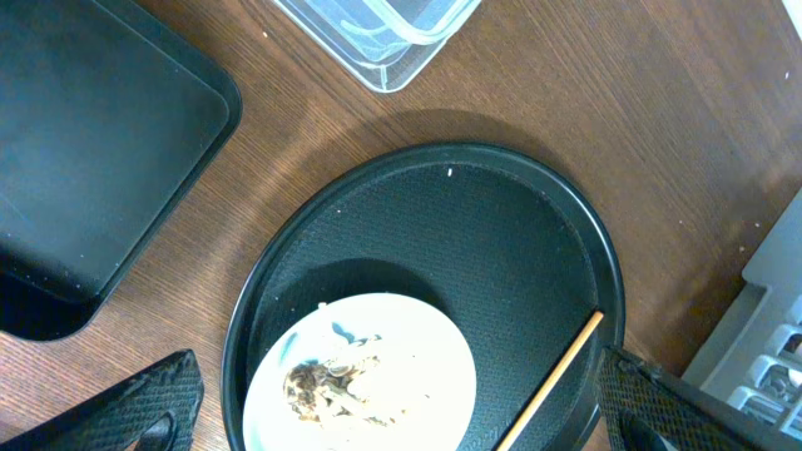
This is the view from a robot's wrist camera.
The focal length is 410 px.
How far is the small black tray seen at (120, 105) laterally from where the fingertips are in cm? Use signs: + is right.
-18.0

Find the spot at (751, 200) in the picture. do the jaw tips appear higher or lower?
lower

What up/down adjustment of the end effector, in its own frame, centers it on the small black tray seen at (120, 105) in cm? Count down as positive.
-2.8

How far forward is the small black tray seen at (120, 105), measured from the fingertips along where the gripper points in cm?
19.3

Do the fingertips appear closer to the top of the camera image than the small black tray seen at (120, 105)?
no

